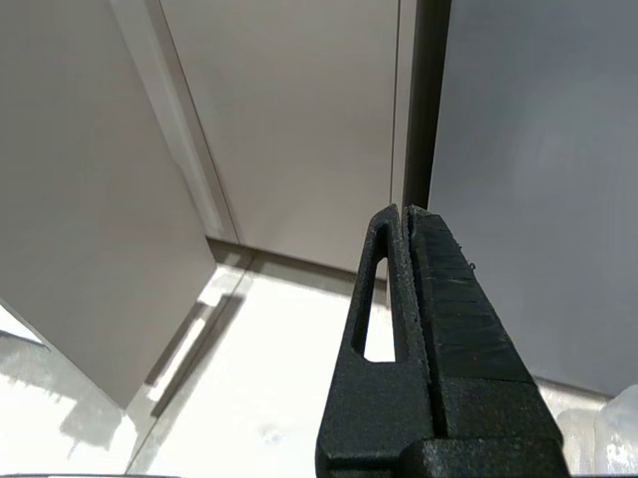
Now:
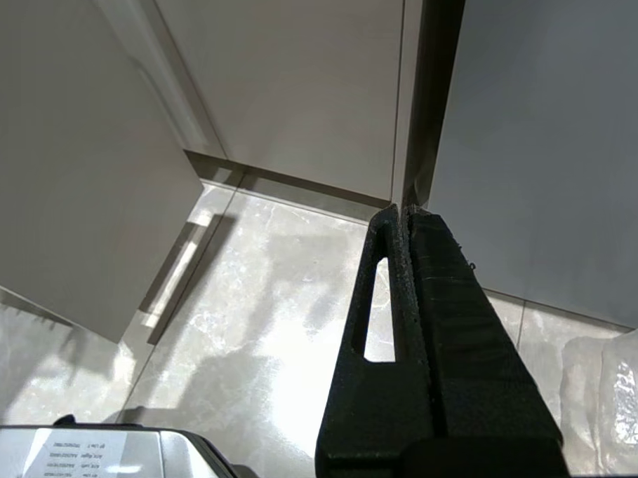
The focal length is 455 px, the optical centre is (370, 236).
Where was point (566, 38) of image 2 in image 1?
[516, 127]
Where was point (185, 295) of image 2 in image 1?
[191, 369]
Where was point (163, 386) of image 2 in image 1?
[161, 458]
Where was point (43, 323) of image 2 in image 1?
[50, 397]
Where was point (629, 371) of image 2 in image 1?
[621, 442]
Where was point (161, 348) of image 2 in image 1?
[163, 421]
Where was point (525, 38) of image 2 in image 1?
[485, 127]
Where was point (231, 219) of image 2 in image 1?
[239, 298]
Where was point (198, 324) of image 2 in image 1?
[201, 395]
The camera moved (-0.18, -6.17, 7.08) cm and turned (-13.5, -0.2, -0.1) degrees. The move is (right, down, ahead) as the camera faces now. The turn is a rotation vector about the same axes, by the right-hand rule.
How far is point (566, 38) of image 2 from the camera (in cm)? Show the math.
Same point in image 1: (516, 127)
Lens distortion: small
With the camera's turn undone = (516, 127) rotated by (13.5, 0.2, 0.1) degrees = (531, 5)
Parallax in x = 531 − 566 = -35 px
Pixels from centre = 531 − 370 = 161 px
Depth = (focal length × move right − pixels from centre × move ahead) / parallax = (455 × (-0.18) − 161 × 7.08) / (-35) = (-81.9 − 1139.88) / (-35) = -1221.78 / (-35) = 34.9 cm
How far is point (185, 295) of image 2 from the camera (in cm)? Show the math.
Same point in image 1: (191, 369)
Lens distortion: small
With the camera's turn undone = (191, 369) rotated by (13.5, 0.2, 0.1) degrees = (200, 258)
Parallax in y = 258 − 295 = -37 px
Pixels from centre = 258 − 236 = 22 px
Depth = (focal length × move down − pixels from centre × move ahead) / parallax = (455 × (-6.17) − 22 × 7.08) / (-37) = (-2807.35 − 155.76) / (-37) = -2963.11 / (-37) = 80.1 cm
